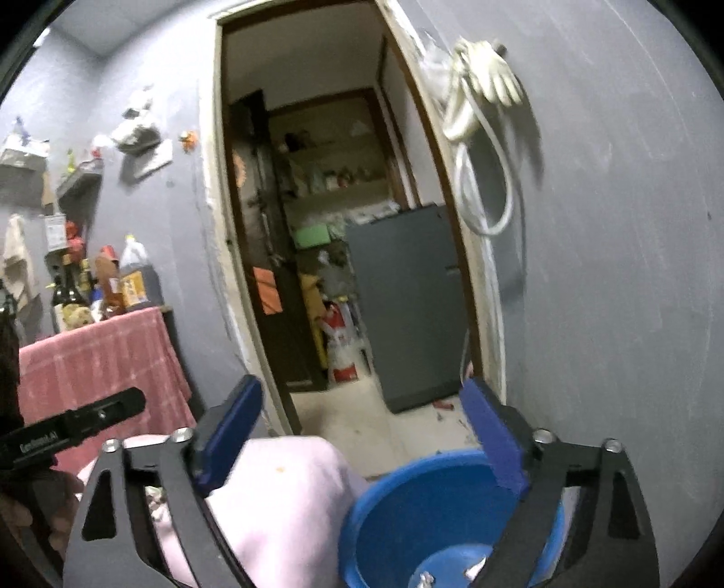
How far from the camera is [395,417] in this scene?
3.920ft

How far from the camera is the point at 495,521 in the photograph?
31.8 centimetres

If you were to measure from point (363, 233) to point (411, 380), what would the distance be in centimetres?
65.9

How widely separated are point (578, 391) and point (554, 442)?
2.238ft

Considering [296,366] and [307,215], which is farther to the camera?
[307,215]

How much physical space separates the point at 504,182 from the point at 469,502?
0.782 meters

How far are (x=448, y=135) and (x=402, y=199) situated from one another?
4.360 ft

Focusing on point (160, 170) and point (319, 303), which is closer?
point (160, 170)

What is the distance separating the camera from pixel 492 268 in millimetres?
731

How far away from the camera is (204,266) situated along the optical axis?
72.6 centimetres

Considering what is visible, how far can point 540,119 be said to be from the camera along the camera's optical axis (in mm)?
421

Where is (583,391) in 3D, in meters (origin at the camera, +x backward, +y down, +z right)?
(-0.486, 0.219, 0.547)

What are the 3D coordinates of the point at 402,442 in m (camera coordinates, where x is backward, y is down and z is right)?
(-1.005, 0.562, 0.171)

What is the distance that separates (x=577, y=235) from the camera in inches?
17.52

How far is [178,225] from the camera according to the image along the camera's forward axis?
701mm

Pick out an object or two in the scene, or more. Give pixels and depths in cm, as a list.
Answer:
- blue basin [407,510]: 33.8 cm

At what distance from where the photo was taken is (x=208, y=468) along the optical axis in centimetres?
6.4

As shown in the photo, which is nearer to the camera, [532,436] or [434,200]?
[532,436]
